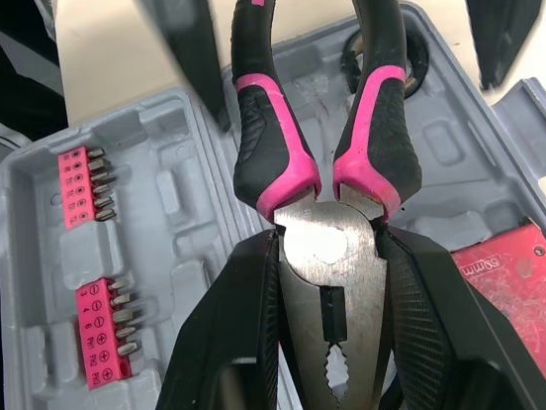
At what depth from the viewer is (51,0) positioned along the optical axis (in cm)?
29.2

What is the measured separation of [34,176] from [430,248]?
226 millimetres

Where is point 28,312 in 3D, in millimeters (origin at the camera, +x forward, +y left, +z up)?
(193, 118, -52)

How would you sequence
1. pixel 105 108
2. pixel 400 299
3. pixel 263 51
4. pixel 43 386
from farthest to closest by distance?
pixel 105 108
pixel 43 386
pixel 263 51
pixel 400 299

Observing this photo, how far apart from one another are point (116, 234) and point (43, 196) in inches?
2.28

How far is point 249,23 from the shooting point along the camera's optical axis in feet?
0.38

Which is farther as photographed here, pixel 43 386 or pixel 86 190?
pixel 86 190

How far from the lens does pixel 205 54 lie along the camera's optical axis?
3.66 inches

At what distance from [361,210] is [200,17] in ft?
0.19

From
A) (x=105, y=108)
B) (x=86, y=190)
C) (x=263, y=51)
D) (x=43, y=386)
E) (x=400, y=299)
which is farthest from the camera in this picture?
(x=105, y=108)

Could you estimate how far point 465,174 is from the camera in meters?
0.18

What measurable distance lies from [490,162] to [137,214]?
17.6 cm

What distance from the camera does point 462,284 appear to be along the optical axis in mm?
65

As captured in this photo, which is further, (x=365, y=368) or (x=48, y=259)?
(x=48, y=259)

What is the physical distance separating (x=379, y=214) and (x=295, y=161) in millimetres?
23

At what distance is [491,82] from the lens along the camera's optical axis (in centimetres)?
9.8

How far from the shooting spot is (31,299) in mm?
197

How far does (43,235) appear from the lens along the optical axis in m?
0.21

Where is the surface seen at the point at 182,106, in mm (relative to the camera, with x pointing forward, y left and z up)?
(213, 49, 53)

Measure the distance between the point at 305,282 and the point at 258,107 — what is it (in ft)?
0.16

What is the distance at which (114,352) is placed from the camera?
0.17 m

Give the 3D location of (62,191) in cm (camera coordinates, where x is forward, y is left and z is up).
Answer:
(21.1, 11.1, 0.7)

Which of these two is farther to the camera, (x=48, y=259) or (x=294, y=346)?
(x=48, y=259)
